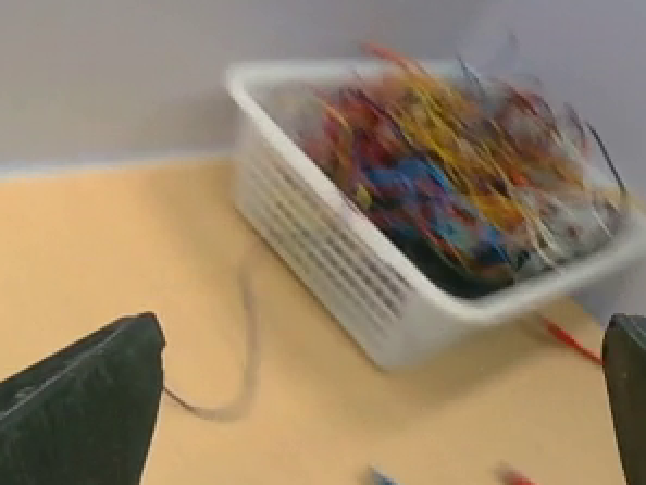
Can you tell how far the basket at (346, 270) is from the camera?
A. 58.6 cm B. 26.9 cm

A

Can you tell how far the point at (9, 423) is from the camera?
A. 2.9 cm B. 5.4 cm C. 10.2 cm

C

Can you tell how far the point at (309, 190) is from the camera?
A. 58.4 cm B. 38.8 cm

A

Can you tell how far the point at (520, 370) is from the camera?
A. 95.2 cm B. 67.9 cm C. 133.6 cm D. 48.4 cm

B

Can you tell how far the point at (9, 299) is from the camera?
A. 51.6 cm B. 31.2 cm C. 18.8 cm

A

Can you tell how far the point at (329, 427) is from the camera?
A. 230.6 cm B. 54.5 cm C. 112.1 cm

B

